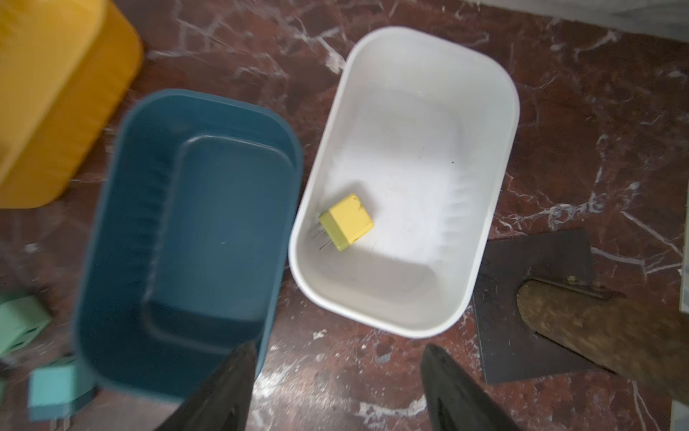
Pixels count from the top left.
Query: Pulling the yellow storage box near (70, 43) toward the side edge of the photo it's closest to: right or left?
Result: Left
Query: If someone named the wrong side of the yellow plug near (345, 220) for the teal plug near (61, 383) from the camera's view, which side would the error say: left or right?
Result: Right
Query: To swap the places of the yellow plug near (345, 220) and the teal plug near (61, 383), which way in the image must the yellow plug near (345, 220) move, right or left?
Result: Left
